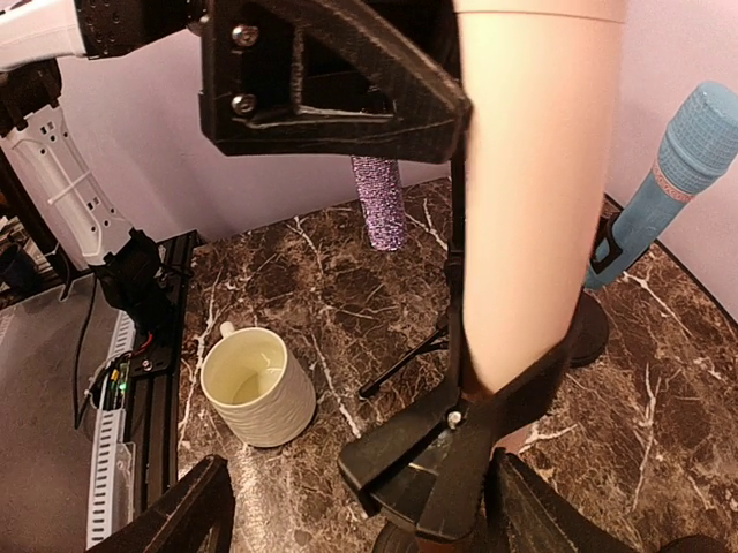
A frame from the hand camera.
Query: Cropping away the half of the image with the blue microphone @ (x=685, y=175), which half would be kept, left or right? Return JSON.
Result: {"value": "left"}
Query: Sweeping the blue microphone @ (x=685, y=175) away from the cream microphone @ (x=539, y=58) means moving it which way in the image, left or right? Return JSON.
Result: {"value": "right"}
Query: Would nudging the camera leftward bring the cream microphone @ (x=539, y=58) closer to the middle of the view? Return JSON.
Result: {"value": "no"}
